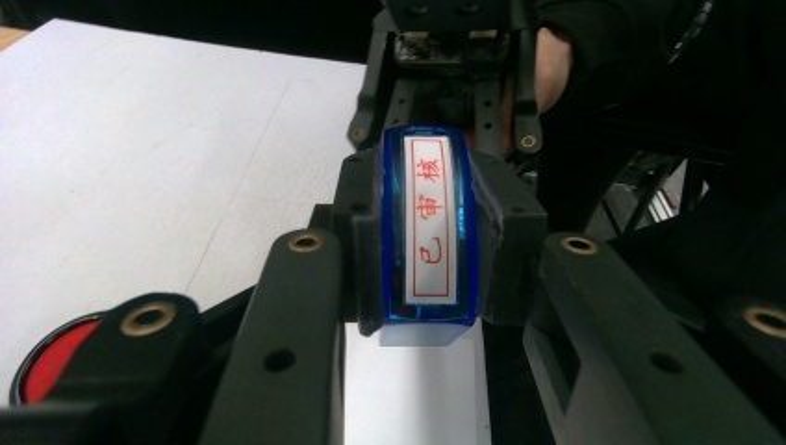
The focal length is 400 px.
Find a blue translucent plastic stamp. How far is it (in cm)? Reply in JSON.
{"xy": [429, 240], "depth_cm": 9.3}
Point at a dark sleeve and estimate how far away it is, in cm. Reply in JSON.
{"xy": [610, 25], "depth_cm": 25.1}
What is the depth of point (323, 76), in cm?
46.6
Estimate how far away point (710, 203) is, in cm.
31.5
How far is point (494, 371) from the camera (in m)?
0.25
